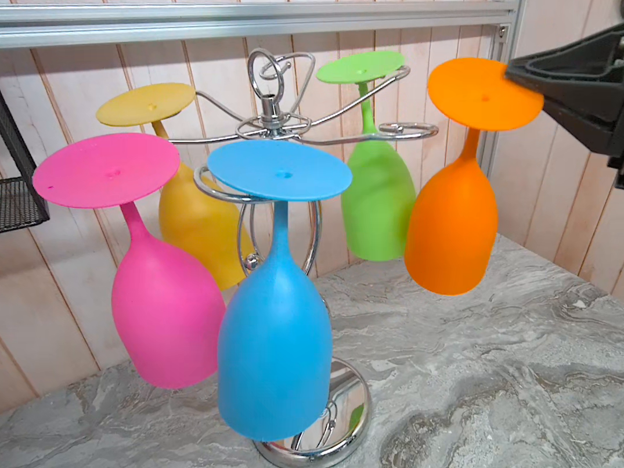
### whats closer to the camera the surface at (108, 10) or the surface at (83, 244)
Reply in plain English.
Of the surface at (108, 10) and the surface at (83, 244), nearest the camera position is the surface at (108, 10).

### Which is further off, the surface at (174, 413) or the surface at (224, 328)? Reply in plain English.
Out of the surface at (174, 413) and the surface at (224, 328), the one further from the camera is the surface at (174, 413).

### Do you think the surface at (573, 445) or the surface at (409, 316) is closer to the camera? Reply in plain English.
The surface at (573, 445) and the surface at (409, 316) differ in depth, and the closer of them is the surface at (573, 445).

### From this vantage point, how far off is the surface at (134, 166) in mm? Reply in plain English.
The surface at (134, 166) is at a depth of 251 mm.

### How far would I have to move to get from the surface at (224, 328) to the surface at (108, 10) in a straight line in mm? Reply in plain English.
The vector from the surface at (224, 328) to the surface at (108, 10) has a length of 337 mm.

